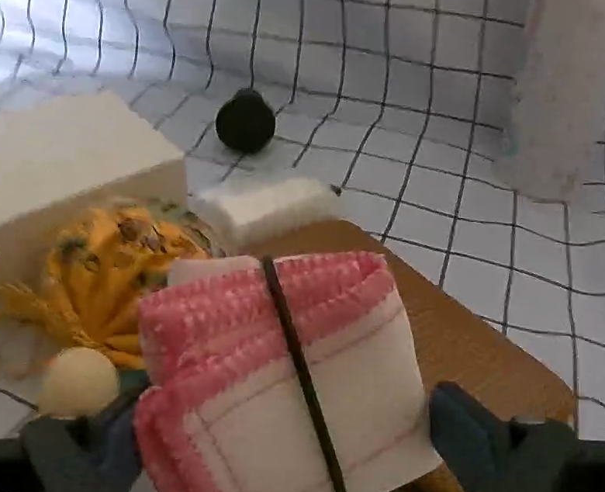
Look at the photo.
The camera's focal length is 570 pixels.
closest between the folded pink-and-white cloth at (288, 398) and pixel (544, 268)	The folded pink-and-white cloth at (288, 398)
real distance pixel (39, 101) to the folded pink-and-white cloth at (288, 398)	37.4 cm
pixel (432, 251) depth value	29.6 cm
